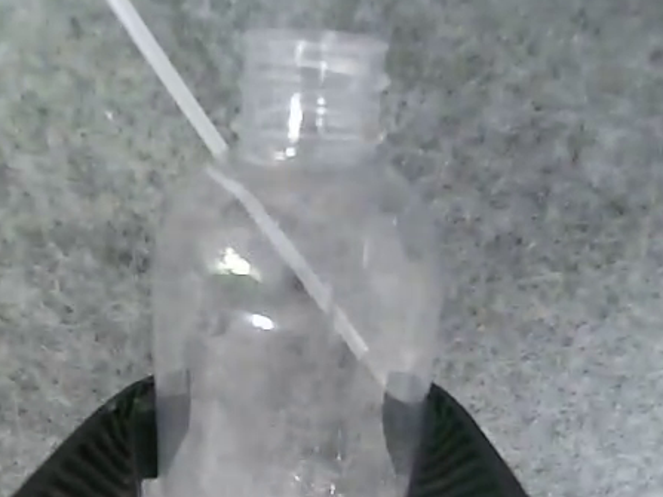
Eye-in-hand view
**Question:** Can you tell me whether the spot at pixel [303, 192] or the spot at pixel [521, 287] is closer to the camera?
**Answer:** spot at pixel [303, 192]

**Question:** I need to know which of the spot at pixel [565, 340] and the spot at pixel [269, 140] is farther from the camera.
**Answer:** spot at pixel [565, 340]

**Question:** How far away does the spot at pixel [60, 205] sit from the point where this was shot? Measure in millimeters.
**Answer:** 125

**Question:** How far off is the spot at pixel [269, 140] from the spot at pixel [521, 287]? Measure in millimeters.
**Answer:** 61

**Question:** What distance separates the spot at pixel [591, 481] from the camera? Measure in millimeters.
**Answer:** 156

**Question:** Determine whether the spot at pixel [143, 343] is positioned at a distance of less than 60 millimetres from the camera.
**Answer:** no

